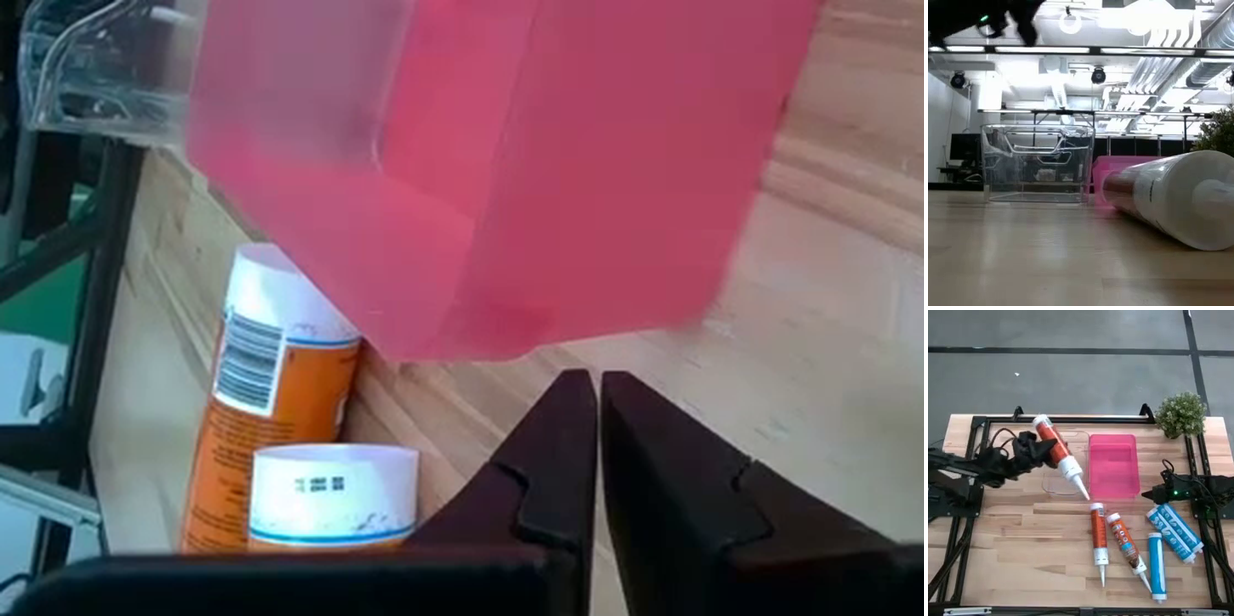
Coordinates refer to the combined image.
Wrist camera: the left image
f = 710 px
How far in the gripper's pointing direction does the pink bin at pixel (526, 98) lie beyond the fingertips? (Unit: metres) 0.015 meters.
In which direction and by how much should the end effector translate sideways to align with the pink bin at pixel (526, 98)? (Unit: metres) 0.012 meters left.
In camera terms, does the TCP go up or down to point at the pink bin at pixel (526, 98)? Up.
